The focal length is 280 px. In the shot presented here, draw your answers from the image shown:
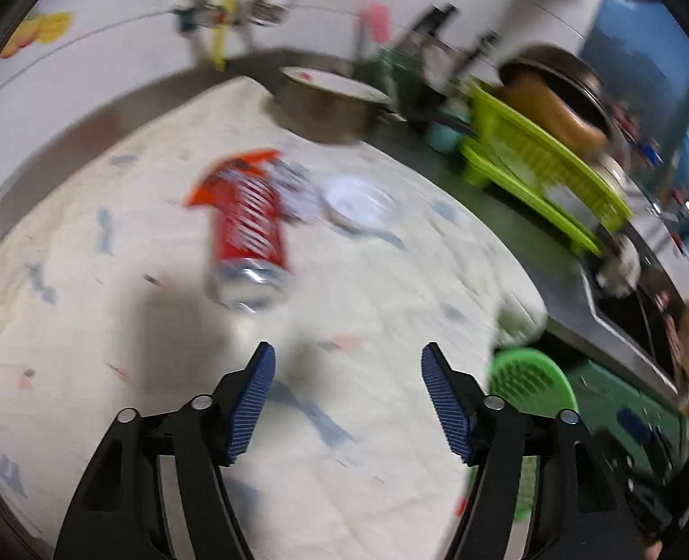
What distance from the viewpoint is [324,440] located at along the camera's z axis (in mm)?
184

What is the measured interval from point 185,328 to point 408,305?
0.21 meters

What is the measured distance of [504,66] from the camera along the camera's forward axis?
0.34 metres

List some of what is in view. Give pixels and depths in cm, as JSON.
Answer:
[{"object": "quilted white cloth", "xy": [121, 346], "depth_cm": 17.7}, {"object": "green perforated bin", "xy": [531, 382], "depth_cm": 39.1}, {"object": "red soda can", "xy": [249, 237], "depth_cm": 19.0}, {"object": "white plastic lid", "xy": [360, 201], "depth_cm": 34.0}]

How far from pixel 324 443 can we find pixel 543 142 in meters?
0.52

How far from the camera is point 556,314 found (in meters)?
0.34

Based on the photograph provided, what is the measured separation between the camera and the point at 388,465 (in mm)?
180

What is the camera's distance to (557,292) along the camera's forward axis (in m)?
0.37

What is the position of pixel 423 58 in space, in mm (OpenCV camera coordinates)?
(180, -511, 473)

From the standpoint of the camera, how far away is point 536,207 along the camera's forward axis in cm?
43.9

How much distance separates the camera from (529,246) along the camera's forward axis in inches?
16.39

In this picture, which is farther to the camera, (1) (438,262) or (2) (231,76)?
(2) (231,76)

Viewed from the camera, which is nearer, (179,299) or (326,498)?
(326,498)

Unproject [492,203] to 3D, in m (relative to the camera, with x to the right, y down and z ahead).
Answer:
(0.280, -0.144, 0.461)

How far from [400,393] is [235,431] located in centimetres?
17.6

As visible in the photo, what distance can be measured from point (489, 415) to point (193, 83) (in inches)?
19.65

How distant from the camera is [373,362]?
22.9 centimetres
